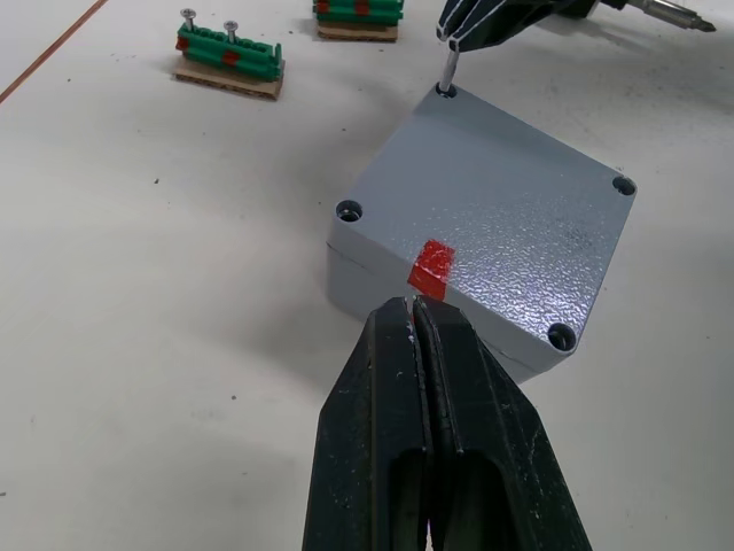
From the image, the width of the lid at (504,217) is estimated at 8 centimetres.
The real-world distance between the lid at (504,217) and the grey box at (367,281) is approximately 5 centimetres.
